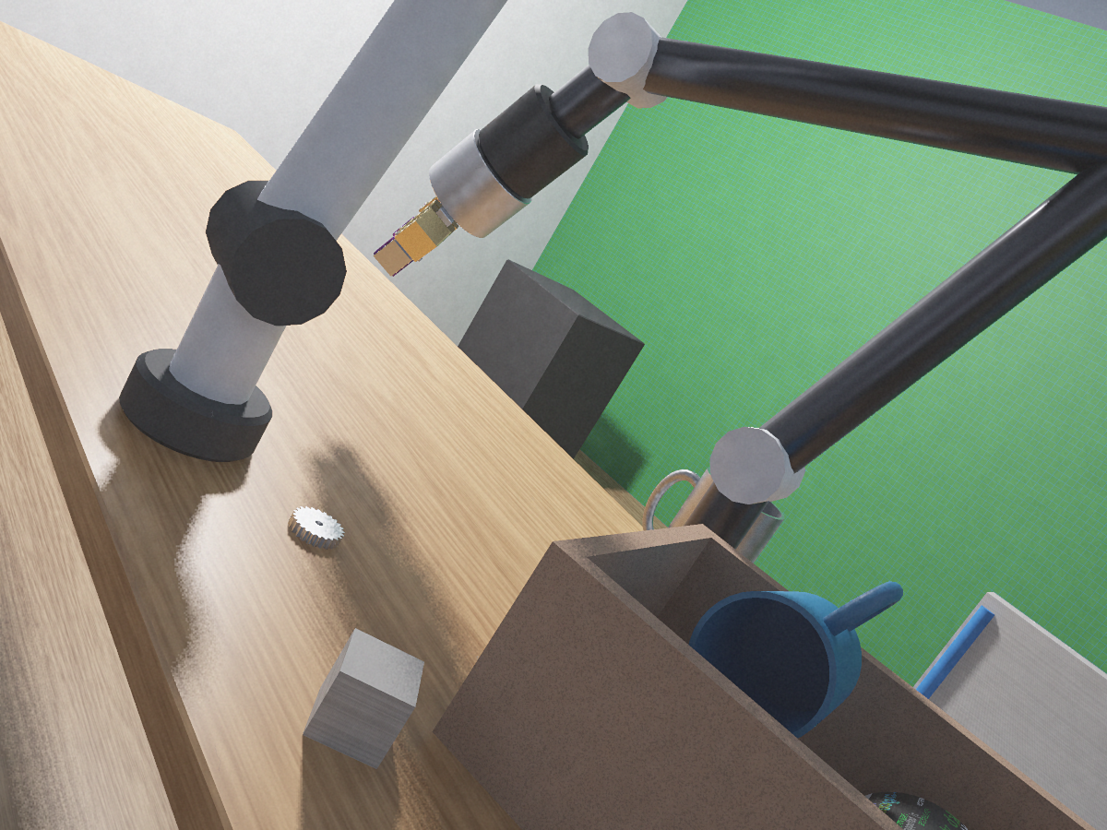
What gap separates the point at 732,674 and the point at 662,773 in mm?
110

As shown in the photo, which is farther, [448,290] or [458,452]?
[448,290]

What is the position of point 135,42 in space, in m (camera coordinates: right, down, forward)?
(-1.399, -1.245, 3.074)

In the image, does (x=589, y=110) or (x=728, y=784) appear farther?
(x=589, y=110)

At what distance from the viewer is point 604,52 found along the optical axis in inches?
27.39

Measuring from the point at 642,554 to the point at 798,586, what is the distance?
3375 millimetres

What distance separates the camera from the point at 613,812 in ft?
1.349

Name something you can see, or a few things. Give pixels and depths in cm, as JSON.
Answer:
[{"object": "block", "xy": [365, 699], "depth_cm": 40.7}, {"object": "mug", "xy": [791, 648], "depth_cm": 52.1}]

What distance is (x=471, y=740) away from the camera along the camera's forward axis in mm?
451

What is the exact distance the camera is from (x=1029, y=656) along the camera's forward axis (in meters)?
1.639

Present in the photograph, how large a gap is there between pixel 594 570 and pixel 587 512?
0.471 meters

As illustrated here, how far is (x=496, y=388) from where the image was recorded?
44.76 inches

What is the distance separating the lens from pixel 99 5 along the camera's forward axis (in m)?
2.949

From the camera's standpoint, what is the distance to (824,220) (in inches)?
152.34

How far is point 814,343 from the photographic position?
12.503 feet

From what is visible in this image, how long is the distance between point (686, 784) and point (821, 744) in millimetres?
189

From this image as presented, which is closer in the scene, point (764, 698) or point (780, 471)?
point (764, 698)

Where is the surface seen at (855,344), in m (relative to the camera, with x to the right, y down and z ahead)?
(1.217, -0.284, 3.701)
